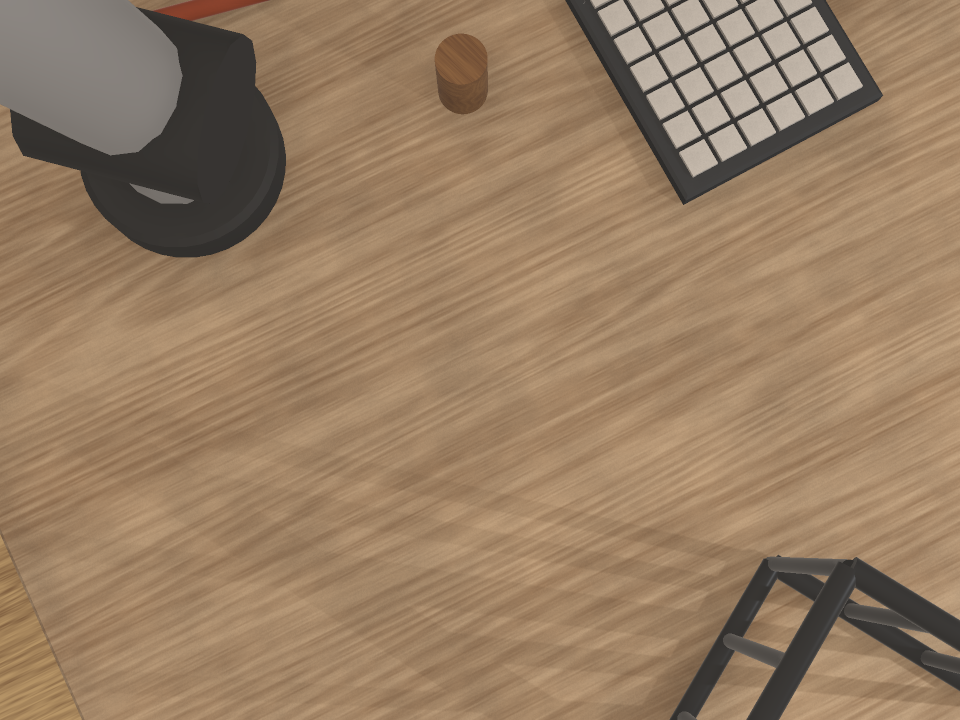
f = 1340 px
The point at column 452, row 73 has a depth from the camera of 73.1cm.
The camera is separated from the cylinder at column 462, row 73 by 73.1cm.
From the viewpoint of this photo, the point at column 832, row 43 is 76.7cm away.
A straight line from the point at column 141, row 273 to the cylinder at column 462, row 73 would be 21.7cm long.
